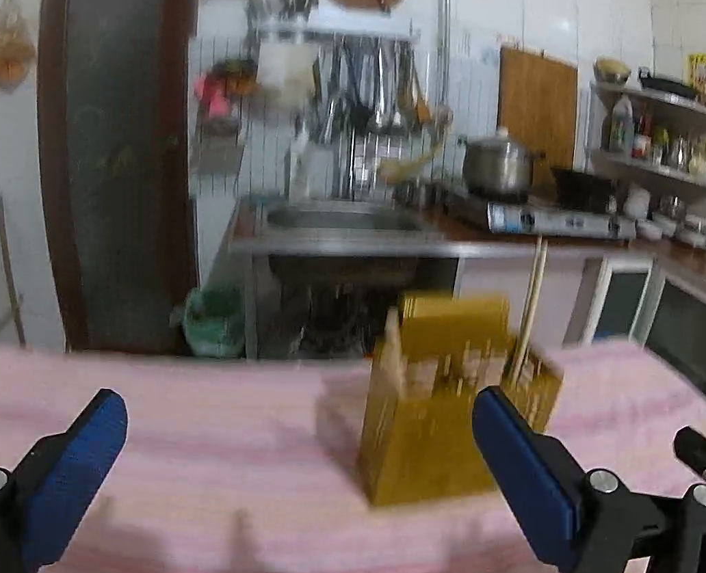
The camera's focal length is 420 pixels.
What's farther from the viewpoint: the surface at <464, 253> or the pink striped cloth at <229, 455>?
surface at <464, 253>
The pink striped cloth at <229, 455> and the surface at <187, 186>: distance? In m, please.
1.31
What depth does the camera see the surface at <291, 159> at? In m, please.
1.45
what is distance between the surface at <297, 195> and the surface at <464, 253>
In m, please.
0.67
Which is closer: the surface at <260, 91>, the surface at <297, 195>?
surface at <260, 91>
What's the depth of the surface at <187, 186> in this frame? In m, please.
1.45
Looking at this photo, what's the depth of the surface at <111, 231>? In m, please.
1.47
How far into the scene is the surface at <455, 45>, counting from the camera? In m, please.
1.44
